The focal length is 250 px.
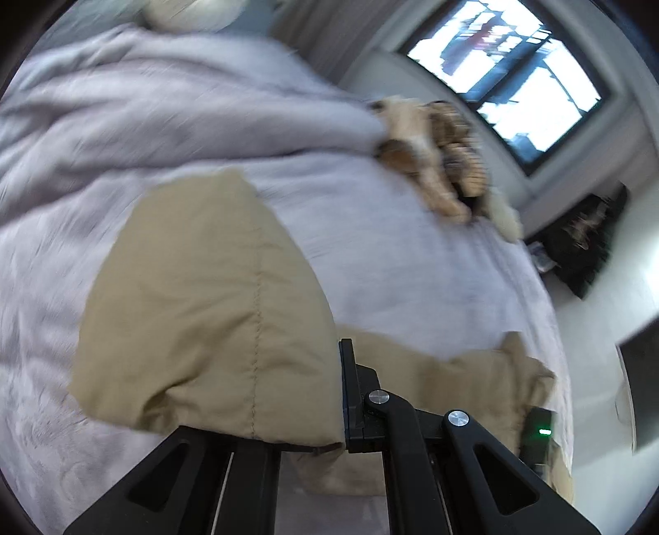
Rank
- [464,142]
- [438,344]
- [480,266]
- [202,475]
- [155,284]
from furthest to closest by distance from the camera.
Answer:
[464,142] → [480,266] → [438,344] → [155,284] → [202,475]

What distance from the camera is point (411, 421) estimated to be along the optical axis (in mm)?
64

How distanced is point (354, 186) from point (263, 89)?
1.029 feet

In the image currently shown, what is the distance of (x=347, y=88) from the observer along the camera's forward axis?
128.8cm

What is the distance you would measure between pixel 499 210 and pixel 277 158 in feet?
2.962

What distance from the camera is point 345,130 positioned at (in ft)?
1.358

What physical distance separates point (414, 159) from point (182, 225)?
1.977 ft

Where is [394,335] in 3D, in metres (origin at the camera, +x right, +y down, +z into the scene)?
(0.071, 0.059, 0.271)

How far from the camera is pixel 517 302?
57.1 cm

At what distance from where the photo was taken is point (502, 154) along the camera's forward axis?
126.4 cm

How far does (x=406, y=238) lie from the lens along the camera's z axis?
1.331ft

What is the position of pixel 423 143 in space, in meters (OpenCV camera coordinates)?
(0.240, -0.357, 0.554)

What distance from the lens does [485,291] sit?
0.466 m

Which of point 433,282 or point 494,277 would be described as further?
point 494,277

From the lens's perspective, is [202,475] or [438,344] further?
[438,344]

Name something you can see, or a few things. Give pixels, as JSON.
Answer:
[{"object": "tan jacket", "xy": [214, 313]}]

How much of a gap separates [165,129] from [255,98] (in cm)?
14.5

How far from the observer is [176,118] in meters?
0.202
